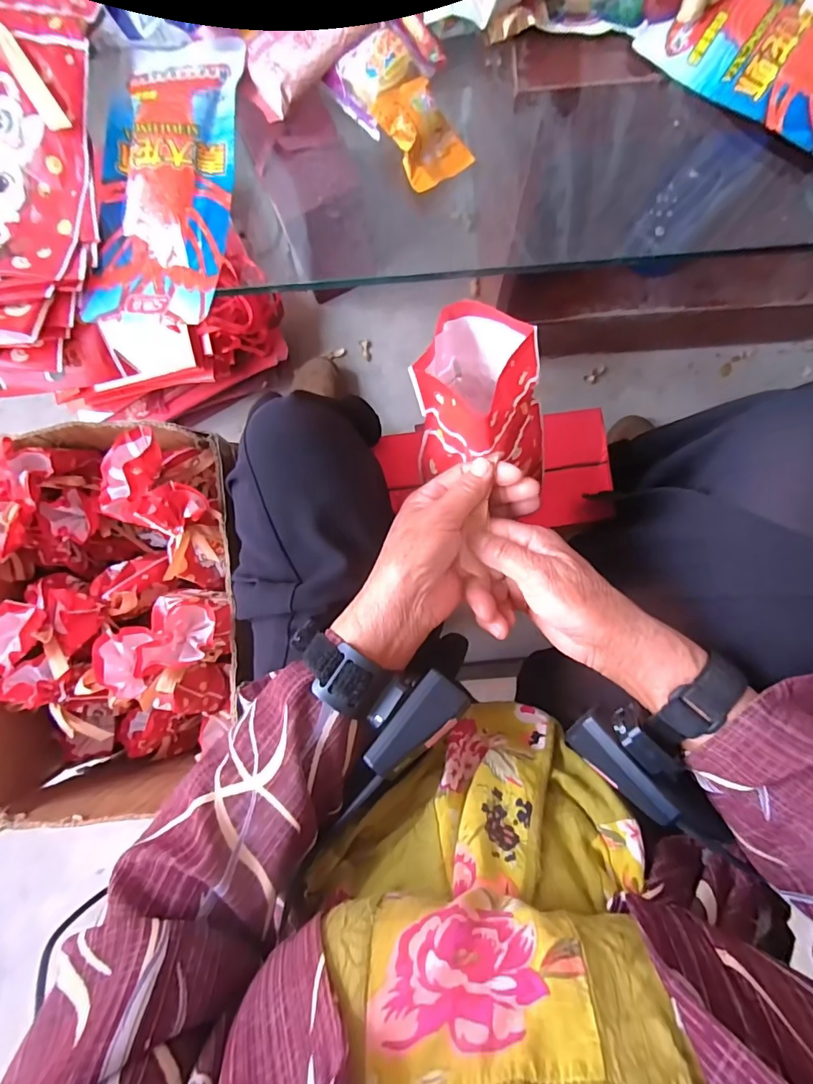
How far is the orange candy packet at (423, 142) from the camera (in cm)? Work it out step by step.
Endpoints: (394, 87), (448, 180)
Actual size ≈ 7.1 cm
Size in pixels = sqrt((448 - 394)^2 + (180 - 87)^2) = 108 px
Focal length ≈ 460 px
Distance = focal length * actual size / size in pixels = 460 * 7.1 / 108 = 30.2 cm
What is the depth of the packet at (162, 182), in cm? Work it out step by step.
Endpoints: (189, 43), (149, 314)
Actual size ≈ 18.6 cm
Size in pixels = sqrt((189 - 149)^2 + (314 - 43)^2) = 274 px
Distance = focal length * actual size / size in pixels = 460 * 18.6 / 274 = 31.2 cm
